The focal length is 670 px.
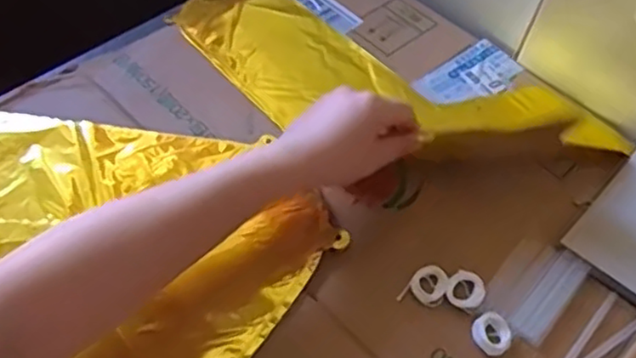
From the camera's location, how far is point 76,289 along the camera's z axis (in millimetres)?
356

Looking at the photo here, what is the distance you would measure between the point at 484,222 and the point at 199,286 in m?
0.224

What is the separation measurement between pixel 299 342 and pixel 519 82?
0.345m

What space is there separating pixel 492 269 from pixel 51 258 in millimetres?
310

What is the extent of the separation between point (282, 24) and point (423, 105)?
0.161 m

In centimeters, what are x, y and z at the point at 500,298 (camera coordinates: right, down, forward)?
(12.9, 8.5, 48.8)

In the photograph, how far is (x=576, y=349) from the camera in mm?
476

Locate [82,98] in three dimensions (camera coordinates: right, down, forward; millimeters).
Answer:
(-206, -71, 572)

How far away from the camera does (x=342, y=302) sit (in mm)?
476

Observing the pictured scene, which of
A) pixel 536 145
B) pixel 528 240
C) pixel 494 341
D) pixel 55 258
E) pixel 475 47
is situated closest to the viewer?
pixel 55 258

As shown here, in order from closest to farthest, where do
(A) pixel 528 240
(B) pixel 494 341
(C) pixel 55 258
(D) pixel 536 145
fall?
(C) pixel 55 258
(B) pixel 494 341
(A) pixel 528 240
(D) pixel 536 145

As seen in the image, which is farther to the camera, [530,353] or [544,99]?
[544,99]

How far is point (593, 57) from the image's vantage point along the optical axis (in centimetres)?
64.3

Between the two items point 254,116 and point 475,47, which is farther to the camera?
point 475,47

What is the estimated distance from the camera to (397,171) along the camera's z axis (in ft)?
1.825

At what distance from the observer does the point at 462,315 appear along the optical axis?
48.1cm

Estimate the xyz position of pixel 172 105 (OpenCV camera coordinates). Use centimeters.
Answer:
(-12.7, -6.4, 57.5)

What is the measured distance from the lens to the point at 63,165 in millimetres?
519

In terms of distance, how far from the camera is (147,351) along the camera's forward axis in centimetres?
48.8

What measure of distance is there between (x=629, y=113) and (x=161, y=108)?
0.436 metres

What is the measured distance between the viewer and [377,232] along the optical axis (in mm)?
516

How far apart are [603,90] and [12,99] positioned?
0.547m

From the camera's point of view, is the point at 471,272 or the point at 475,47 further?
the point at 475,47
